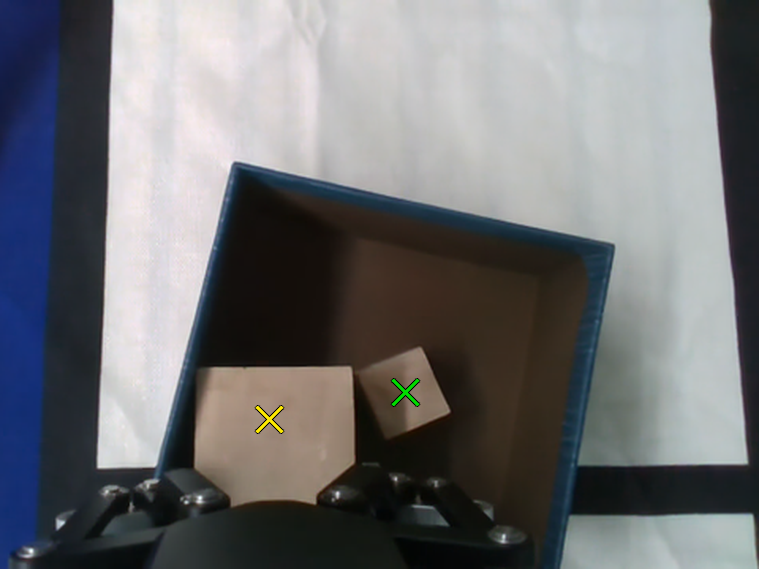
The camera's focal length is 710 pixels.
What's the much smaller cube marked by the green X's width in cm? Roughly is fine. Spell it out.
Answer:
three centimetres
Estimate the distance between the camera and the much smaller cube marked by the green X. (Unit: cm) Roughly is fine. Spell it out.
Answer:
thirty centimetres
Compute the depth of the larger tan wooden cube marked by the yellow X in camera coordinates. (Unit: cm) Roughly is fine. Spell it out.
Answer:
twenty-seven centimetres
